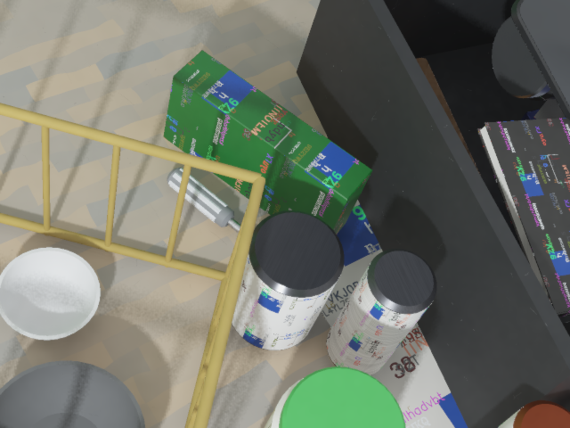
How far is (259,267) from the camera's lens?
0.705m

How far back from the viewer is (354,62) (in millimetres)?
830

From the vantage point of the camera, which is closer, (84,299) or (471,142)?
(84,299)

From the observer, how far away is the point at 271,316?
736 millimetres

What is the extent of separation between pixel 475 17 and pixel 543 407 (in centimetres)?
44.7

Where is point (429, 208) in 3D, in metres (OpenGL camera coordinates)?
(0.116, 0.005, -0.767)

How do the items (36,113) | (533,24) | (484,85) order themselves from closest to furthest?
1. (36,113)
2. (533,24)
3. (484,85)

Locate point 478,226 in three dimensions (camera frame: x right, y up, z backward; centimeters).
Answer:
(14.3, -0.9, -70.6)

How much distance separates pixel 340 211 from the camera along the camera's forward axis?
2.589 feet

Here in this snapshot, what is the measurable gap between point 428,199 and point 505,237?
3.66 inches

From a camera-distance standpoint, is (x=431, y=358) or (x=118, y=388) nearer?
(x=118, y=388)

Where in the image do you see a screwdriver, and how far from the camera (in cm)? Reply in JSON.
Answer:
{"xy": [204, 200], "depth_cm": 83.1}

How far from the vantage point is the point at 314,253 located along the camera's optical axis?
719mm

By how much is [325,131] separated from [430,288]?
267 millimetres

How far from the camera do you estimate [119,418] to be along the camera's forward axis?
2.360 feet

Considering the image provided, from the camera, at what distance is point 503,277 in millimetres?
691

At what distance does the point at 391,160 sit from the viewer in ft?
2.651

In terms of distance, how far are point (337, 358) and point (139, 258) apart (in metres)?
0.185
